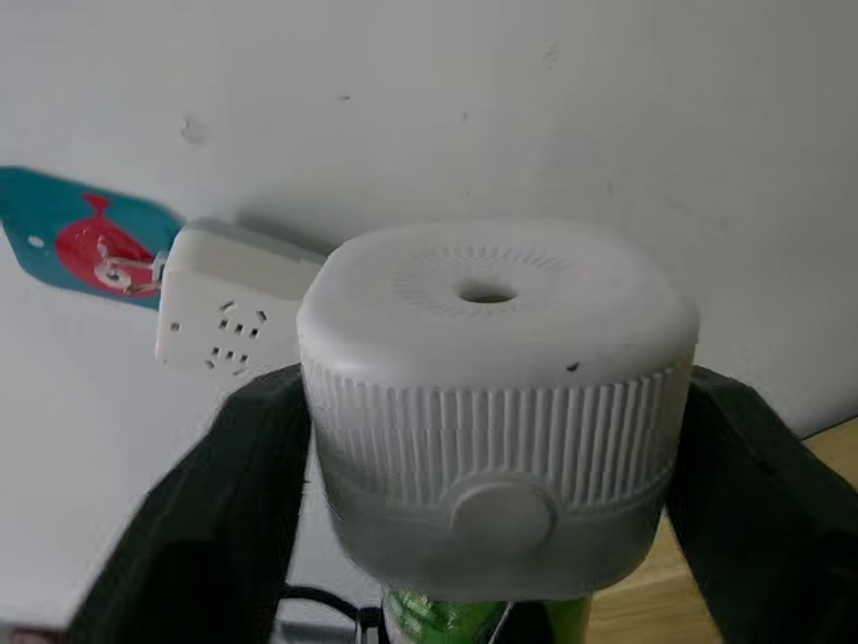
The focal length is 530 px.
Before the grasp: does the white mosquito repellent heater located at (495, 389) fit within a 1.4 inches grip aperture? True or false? False
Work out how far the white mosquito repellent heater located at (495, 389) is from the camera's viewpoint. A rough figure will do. Approx. 6 centimetres
